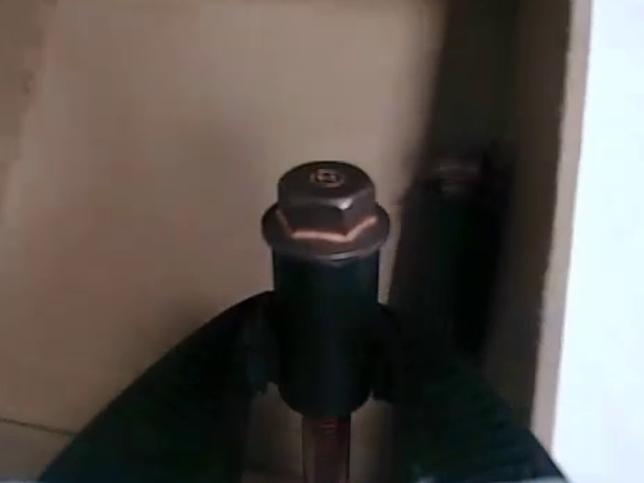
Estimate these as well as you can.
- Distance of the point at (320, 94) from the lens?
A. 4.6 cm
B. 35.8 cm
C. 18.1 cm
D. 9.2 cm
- C.
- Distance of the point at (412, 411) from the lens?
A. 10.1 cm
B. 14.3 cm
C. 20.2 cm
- A.
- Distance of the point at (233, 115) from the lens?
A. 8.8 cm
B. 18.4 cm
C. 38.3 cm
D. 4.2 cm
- B.
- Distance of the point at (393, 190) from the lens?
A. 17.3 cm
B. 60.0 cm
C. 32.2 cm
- A.
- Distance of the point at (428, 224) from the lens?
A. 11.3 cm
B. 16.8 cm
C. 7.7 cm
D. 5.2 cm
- B.
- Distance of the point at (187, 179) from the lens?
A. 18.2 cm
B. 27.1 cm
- A.
